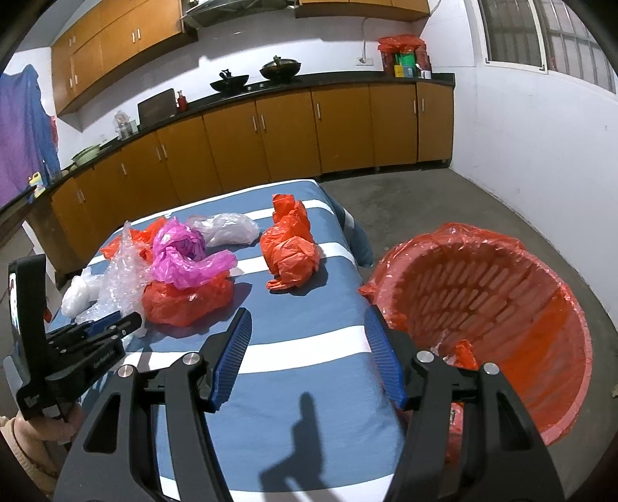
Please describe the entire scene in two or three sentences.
The photo shows a kitchen in which a table covered with a blue and white striped cloth holds several crumpled plastic bags in red, purple, white and clear. A large round basket lined with red plastic stands to the right of the table, and black gripper jaws with blue pads extend into the view from the bottom, with a hand holding another black gripper at the left. In the background, brown cabinets line the walls beneath a dark countertop on which two black pans rest.

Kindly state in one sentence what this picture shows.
The picture shows a gripper's view of colourful plastic bags on a cloth-covered table beside a large basket lined with red plastic, in a kitchen with brown cabinets.

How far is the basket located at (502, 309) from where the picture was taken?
26.9 cm, roughly.

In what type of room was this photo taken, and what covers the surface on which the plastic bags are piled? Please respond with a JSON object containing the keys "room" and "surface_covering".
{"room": "kitchen", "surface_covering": "blue and white striped cloth"}

